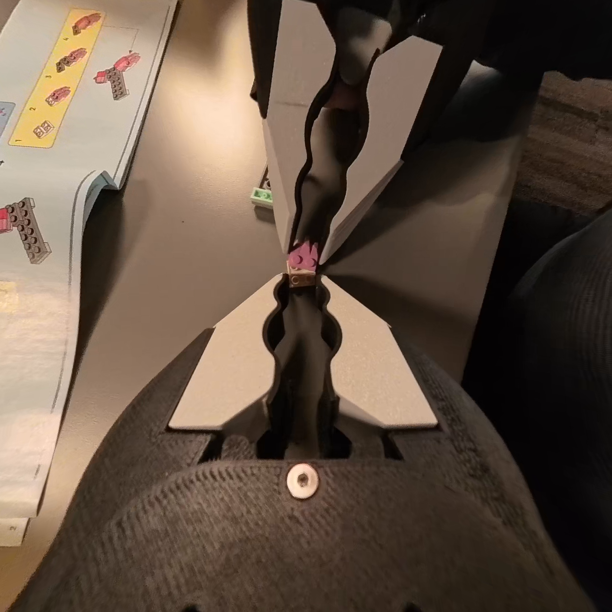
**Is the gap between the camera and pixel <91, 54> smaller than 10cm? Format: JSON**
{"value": false}

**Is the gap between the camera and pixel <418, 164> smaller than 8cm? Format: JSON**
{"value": false}

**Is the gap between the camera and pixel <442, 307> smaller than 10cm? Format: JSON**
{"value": false}

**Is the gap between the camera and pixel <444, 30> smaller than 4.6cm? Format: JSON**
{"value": false}

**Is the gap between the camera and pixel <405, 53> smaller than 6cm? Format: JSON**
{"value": false}

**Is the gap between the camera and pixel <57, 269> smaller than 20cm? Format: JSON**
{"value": true}

